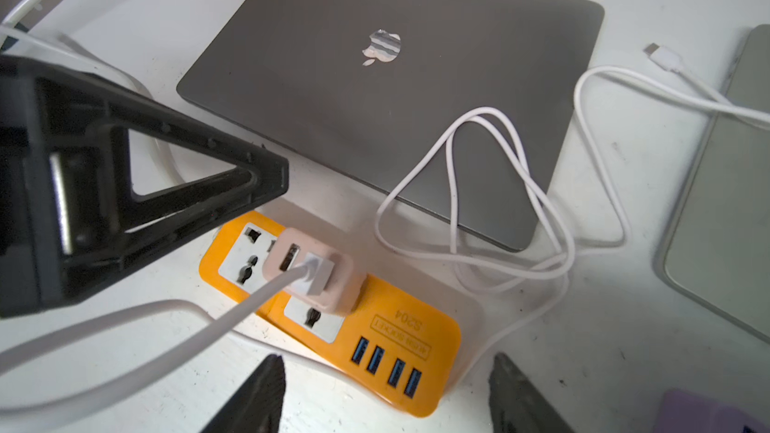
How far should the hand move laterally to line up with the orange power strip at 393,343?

That's 0.005 m right.

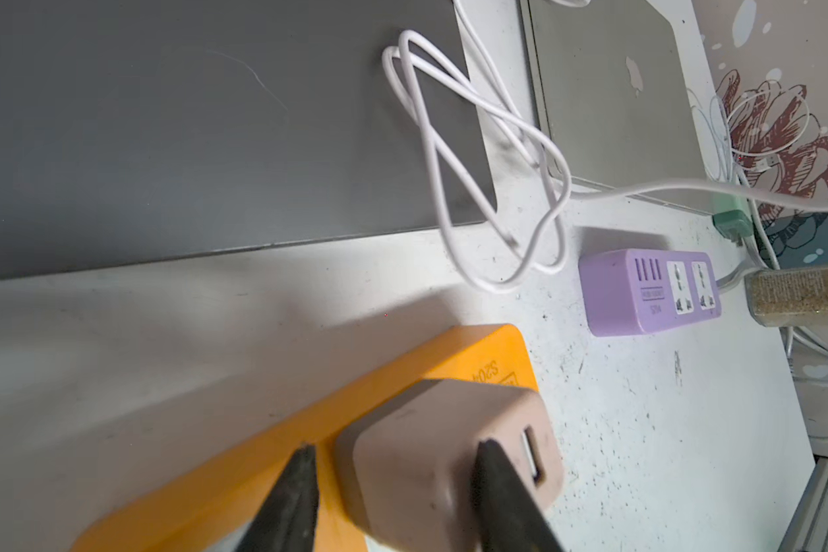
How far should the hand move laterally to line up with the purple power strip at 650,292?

That's 0.162 m right.

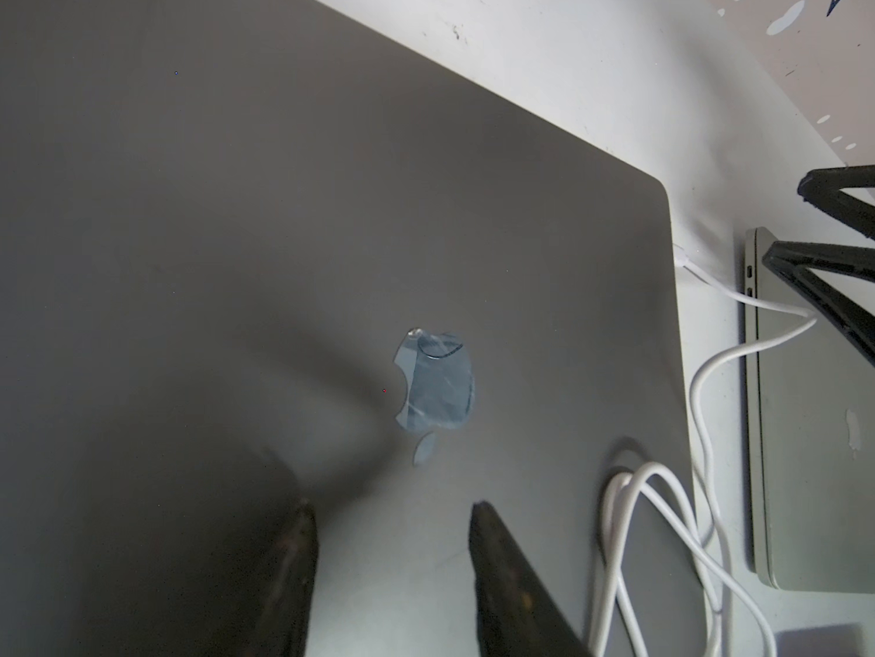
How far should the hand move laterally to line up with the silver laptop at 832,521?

That's 0.300 m right.

